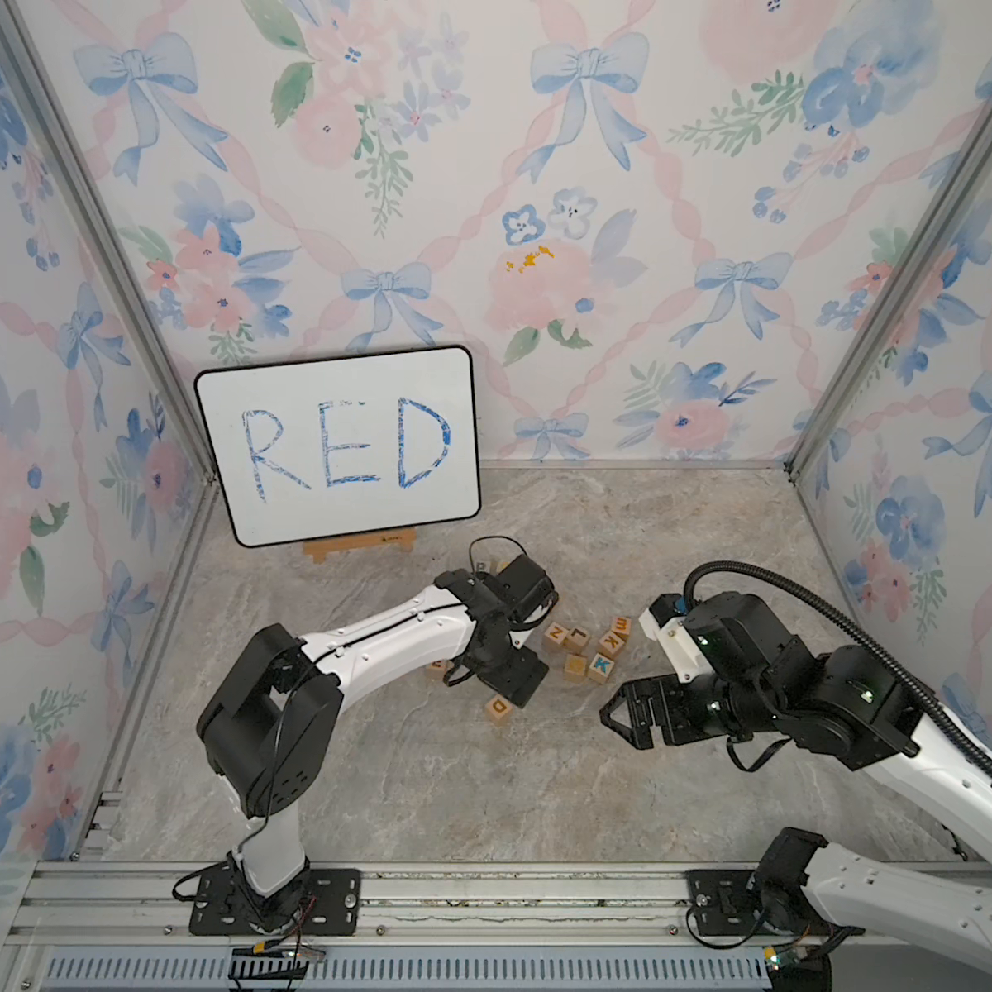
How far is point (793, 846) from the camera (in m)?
0.687
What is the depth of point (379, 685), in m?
0.545
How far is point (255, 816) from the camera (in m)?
0.473
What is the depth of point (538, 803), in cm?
83.7
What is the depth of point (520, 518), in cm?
115.6
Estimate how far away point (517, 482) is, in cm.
121.6
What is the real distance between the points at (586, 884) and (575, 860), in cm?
2.8
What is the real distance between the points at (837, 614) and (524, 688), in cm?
40.4
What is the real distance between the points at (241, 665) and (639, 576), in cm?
75.3
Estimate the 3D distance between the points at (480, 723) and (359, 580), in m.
0.327
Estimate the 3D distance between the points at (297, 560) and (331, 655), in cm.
61.7
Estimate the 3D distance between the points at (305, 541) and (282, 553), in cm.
7.5
